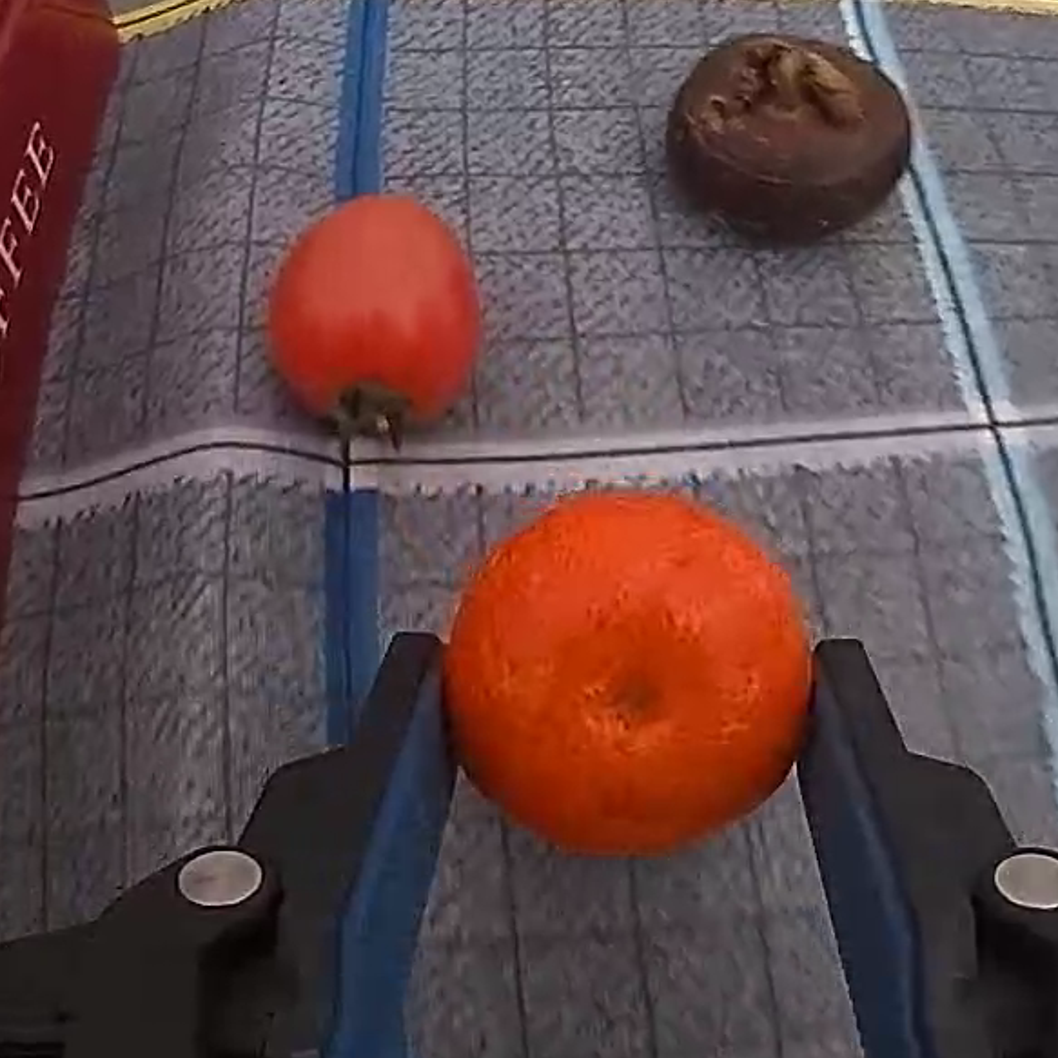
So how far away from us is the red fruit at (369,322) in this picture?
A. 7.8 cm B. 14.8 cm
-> B
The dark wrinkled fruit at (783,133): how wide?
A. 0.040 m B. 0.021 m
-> A
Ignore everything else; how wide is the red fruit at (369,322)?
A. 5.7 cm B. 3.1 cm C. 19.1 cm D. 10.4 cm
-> B
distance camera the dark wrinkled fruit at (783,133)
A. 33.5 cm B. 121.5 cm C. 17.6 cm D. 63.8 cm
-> C
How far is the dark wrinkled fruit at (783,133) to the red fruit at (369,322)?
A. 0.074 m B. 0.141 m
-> A
